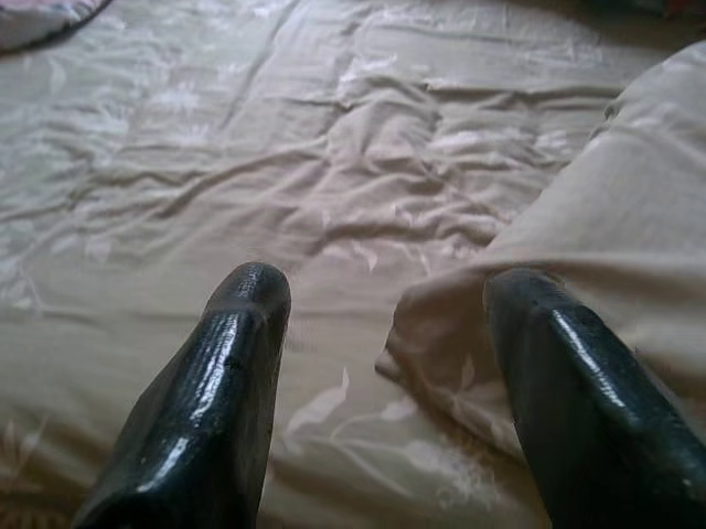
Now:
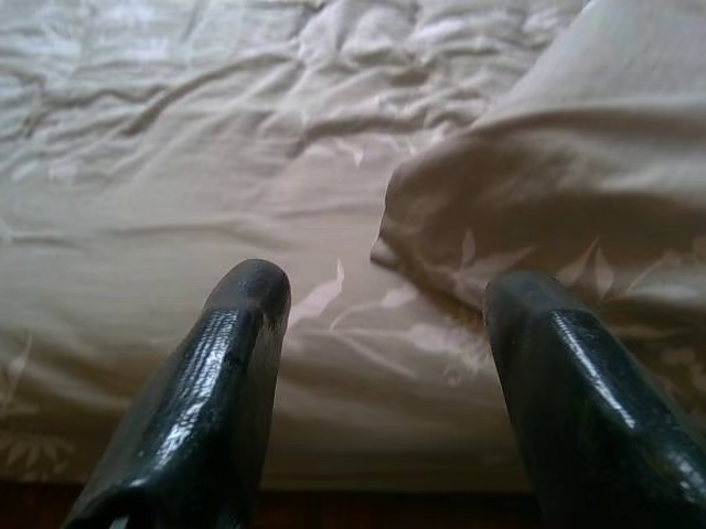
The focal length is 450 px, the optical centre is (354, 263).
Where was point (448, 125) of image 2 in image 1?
[458, 237]
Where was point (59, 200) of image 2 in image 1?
[90, 277]
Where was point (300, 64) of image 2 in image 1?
[326, 162]
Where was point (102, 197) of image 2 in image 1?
[130, 279]
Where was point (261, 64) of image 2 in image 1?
[291, 160]
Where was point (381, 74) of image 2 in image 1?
[399, 181]
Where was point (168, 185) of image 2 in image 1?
[193, 273]
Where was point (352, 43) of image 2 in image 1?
[375, 148]
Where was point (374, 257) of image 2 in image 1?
[378, 366]
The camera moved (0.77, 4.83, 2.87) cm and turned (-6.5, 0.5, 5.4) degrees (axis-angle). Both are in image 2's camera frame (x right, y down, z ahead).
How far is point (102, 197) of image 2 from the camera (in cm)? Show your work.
Match in image 1: (130, 279)
Lens distortion: small
With the camera's turn undone = (130, 279) rotated by (6.5, -0.5, -5.4) degrees = (125, 249)
Parallax in y = 249 - 197 = 52 px
Pixels from centre = 249 - 263 = -14 px
Depth = (focal length × move down - pixels from centre × move ahead) / parallax = (450 × 4.83 - (-14) × 2.87) / 52 = (2173.5 - (-40.18)) / 52 = 2213.68 / 52 = 42.6 cm
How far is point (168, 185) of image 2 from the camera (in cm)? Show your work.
Match in image 1: (193, 273)
Lens distortion: small
With the camera's turn undone = (193, 273) rotated by (6.5, -0.5, -5.4) degrees = (187, 237)
Parallax in y = 237 - 185 = 52 px
Pixels from centre = 237 - 263 = -26 px
Depth = (focal length × move down - pixels from centre × move ahead) / parallax = (450 × 4.83 - (-26) × 2.87) / 52 = (2173.5 - (-74.62)) / 52 = 2248.12 / 52 = 43.2 cm
